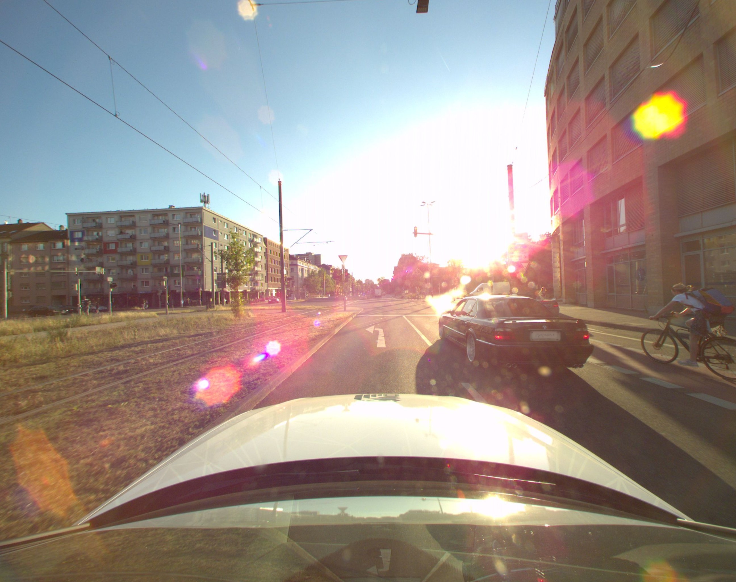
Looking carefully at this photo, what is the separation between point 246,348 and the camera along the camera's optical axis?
750 cm

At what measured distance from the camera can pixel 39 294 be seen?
6057 cm

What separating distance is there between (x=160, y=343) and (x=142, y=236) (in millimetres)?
66767

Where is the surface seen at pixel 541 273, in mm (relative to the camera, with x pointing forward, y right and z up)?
(67435, 41351, 3738)

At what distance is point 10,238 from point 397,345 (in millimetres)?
97286

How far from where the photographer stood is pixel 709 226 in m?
11.1

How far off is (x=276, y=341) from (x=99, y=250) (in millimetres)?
76396

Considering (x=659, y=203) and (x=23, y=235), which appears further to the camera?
(x=23, y=235)

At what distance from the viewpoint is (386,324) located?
12.5 m

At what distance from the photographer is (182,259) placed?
58800mm

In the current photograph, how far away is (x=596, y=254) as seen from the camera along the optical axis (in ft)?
59.3

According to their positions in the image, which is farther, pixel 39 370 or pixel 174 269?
pixel 174 269

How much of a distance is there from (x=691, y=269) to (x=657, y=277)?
44.5 inches

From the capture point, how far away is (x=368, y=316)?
57.9ft

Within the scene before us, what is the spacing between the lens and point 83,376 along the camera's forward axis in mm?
5678

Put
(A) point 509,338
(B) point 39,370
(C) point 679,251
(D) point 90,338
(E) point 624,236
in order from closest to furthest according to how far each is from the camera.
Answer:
1. (A) point 509,338
2. (B) point 39,370
3. (D) point 90,338
4. (C) point 679,251
5. (E) point 624,236

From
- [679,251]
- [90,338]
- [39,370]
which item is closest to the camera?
[39,370]

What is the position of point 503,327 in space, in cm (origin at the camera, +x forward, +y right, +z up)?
(462, 219, -63)

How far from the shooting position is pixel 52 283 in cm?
6013

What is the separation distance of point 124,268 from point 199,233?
18.7m

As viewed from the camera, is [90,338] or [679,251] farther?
[679,251]

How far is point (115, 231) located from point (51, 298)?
20.2 m

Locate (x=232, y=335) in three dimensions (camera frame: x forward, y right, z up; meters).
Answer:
(10.99, -5.62, -1.81)
